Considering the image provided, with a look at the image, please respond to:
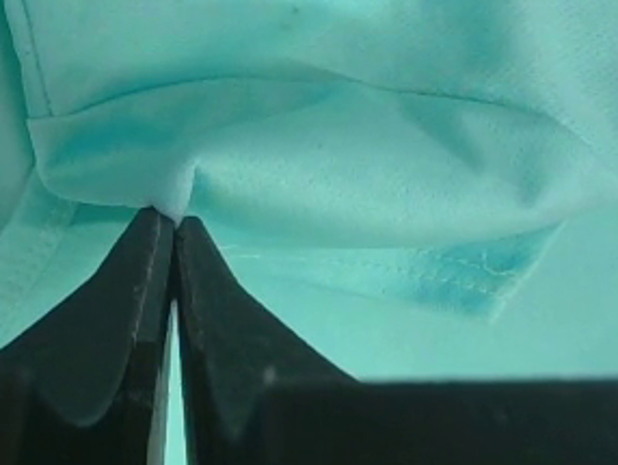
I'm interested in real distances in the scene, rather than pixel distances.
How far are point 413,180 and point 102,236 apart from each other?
79mm

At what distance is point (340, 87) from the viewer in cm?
21.1

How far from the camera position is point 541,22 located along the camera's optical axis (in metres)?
0.21

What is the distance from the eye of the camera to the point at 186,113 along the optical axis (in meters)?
0.20

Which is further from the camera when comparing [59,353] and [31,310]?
[31,310]

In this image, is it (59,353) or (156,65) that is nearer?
(59,353)

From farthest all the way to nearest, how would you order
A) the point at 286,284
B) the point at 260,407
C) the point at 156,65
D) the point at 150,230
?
the point at 286,284, the point at 156,65, the point at 150,230, the point at 260,407

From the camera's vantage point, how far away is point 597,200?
0.21 m

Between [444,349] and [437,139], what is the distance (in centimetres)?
8.9

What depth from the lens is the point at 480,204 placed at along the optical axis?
20.2 cm

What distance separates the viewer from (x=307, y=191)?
0.630 ft

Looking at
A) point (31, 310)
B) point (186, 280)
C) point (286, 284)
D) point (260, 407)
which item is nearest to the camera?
point (260, 407)

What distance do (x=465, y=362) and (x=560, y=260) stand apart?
4.3 cm

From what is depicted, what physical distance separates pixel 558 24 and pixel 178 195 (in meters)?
0.10

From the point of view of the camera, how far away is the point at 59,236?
0.688 ft

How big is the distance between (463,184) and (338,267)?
0.04m

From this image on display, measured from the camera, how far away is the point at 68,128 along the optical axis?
192mm

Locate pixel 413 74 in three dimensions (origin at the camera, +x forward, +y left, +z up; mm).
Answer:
(213, -26, 39)

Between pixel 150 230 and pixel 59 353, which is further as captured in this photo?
pixel 150 230

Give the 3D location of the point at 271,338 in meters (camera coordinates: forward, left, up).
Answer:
(0.092, 0.004, -0.011)

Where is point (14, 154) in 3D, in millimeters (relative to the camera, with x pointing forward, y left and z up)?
(198, 71, 18)

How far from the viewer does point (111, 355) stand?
0.274 feet
